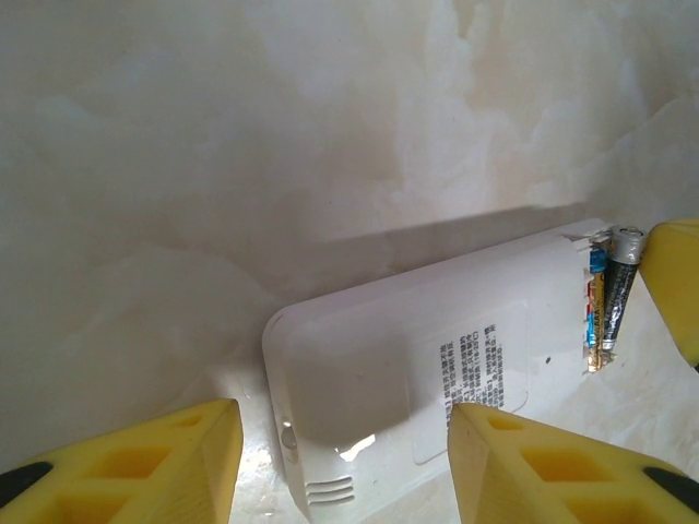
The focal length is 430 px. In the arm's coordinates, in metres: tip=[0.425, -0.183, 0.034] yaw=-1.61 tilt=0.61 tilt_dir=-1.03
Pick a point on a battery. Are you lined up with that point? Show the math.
Battery: pixel (627, 242)
Going straight down, the gripper lands at: (345, 422)
Offset right in the picture ≈ 0.099 m
Offset up in the picture ≈ 0.037 m
Picture right, in the arm's axes = (cos(yaw), sin(yaw)) = (cos(-1.61), sin(-1.61)) = (-0.039, -0.999)
Picture up, in the arm's axes = (-sin(yaw), cos(yaw)) = (0.999, -0.039)
Move = offset right * picture right + offset up * picture up = 0.099 * (-0.039, -0.999) + 0.037 * (0.999, -0.039) = (0.033, -0.100) m
New position = tip + move = (0.425, -0.183) + (0.033, -0.100) = (0.458, -0.283) m
Length of the move = sqrt(0.033^2 + (-0.100)^2) = 0.105 m
Lined up (within 0.02 m)? 0.105 >= 0.02, so no
